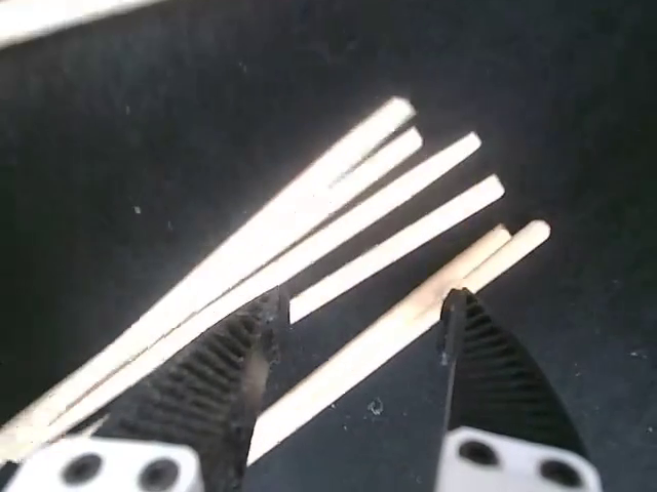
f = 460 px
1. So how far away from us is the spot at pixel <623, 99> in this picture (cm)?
10.6 centimeters
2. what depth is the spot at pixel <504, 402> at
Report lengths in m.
0.087 meters
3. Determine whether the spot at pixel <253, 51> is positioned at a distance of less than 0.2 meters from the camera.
Yes
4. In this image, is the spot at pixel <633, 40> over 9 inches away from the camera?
No
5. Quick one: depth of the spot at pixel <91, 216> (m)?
0.126 meters
